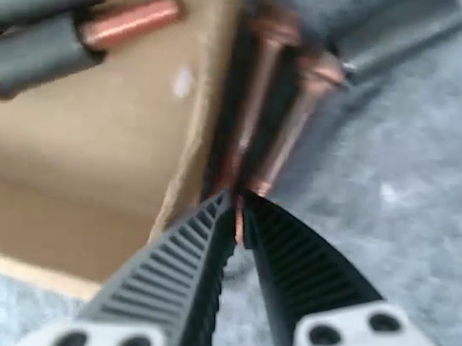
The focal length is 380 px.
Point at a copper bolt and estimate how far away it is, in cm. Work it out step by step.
Location: (105, 32)
Edges: (82, 40), (181, 7)
Size in the image = √((181 − 82)² + (40 − 7)²) = 104 px
Actual size ≈ 3.4 cm
Depth = focal length × actual size / size in the image = 380 × 3.4 / 104 = 12.4 cm
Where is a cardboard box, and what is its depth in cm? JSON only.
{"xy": [105, 145], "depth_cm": 14.4}
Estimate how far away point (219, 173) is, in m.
0.137
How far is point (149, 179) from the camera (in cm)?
14.4
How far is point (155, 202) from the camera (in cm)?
14.6
